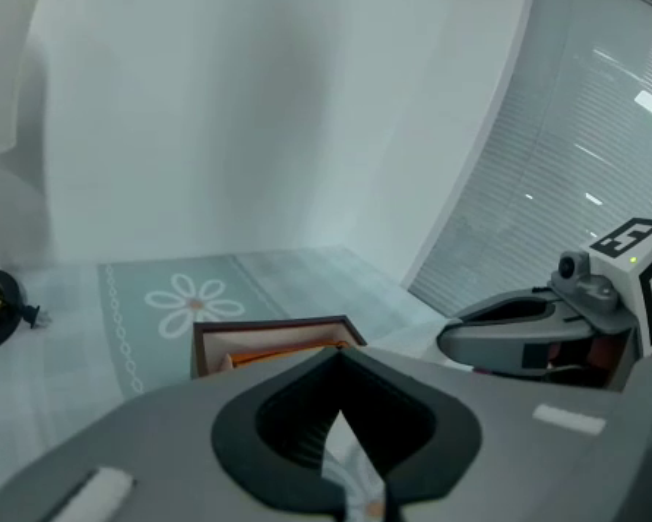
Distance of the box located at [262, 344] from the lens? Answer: 25.7cm.
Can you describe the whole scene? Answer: A grey gripper with a black-rimmed opening fills the bottom of the view, in front of a table covered by a pale cloth with a green panel and a white flower. An open box with a dark rim and something orange inside sits behind the gripper, and a grey device with a black-and-white marker block is at the right. Behind the table are a plain pale wall and a window with blinds, and part of a black object shows at the left edge.
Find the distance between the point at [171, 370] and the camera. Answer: 23.5cm.
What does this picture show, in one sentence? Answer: A gripper's wrist camera looks over a table with a flower-patterned cloth, where an open box with a dark rim sits just beyond the gripper and another grey gripper-like device is on the right.
